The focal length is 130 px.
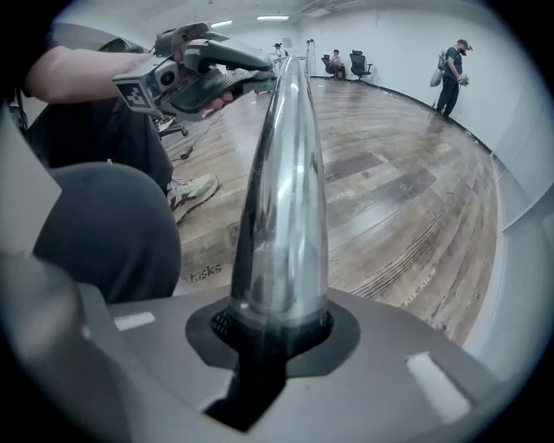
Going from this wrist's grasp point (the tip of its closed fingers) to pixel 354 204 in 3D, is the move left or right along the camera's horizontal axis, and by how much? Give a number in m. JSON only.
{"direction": "right", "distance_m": 0.232}

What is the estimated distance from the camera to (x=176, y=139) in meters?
1.057

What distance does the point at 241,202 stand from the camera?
41.1 cm

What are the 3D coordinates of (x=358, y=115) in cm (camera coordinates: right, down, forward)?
(64.3, -80.5, 77.6)

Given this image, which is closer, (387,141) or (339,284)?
(339,284)

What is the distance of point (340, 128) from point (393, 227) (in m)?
0.657

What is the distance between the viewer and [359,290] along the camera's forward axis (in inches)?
9.03

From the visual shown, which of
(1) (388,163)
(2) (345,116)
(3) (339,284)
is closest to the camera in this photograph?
(3) (339,284)

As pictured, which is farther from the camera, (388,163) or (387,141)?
(387,141)

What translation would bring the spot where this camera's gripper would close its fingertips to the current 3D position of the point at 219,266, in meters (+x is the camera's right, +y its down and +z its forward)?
(-0.139, 0.069, 0.200)

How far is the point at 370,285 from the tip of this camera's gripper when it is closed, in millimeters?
260

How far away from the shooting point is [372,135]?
1.887 ft

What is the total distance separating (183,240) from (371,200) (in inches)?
23.65

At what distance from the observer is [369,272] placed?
0.804 ft

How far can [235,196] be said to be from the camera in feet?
1.412

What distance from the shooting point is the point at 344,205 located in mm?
351

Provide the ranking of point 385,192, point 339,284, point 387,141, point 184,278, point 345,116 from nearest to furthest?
point 339,284, point 184,278, point 385,192, point 387,141, point 345,116

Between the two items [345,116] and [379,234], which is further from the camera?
[345,116]

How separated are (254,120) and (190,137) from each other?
61.6 cm

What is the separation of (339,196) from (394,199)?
0.618ft

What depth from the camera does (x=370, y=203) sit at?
1.116 ft

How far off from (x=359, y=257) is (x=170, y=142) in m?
1.809

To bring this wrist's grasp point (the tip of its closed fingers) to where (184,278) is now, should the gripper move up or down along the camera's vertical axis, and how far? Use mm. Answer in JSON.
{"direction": "down", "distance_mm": 112}

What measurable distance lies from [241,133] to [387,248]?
933 mm

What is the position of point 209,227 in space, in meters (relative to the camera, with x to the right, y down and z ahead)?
(-0.205, 0.031, 0.376)

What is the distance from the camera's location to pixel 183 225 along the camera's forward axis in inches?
15.67

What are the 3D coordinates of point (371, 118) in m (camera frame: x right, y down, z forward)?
(0.728, -0.760, 0.733)
